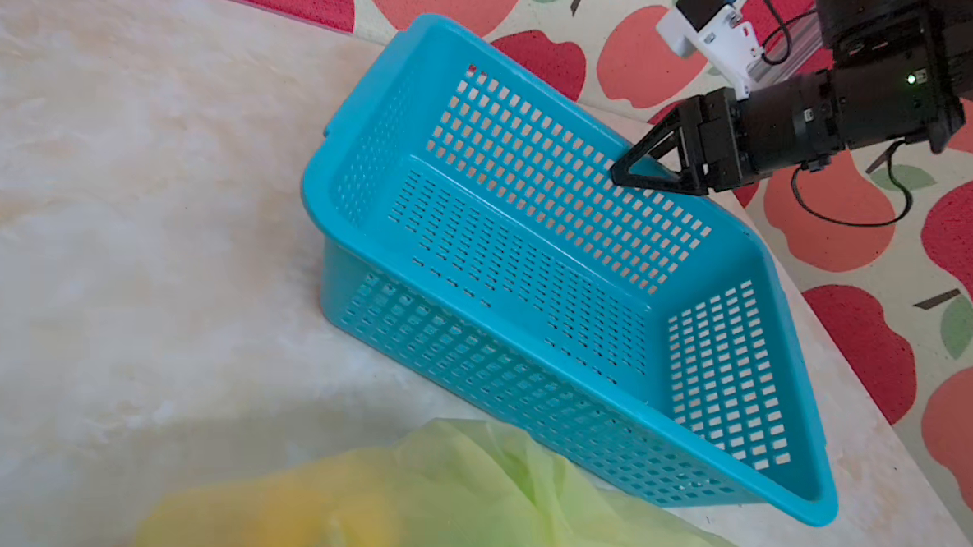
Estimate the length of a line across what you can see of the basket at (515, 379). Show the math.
Real size ≈ 35.0 cm
Edge pixels: (328, 127), (834, 476)
Size in pixels = √((834 - 328)² + (476 - 127)²) = 615 px
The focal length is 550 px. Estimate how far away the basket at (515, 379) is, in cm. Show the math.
Distance = focal length × real size / size in pixels = 550 × 35.0 / 615 = 31.3 cm
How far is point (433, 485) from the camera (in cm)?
20.2
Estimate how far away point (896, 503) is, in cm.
55.3
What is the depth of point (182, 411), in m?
0.286
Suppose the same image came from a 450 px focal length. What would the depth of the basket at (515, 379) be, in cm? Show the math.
Distance = focal length × real size / size in pixels = 450 × 35.0 / 615 = 25.6 cm
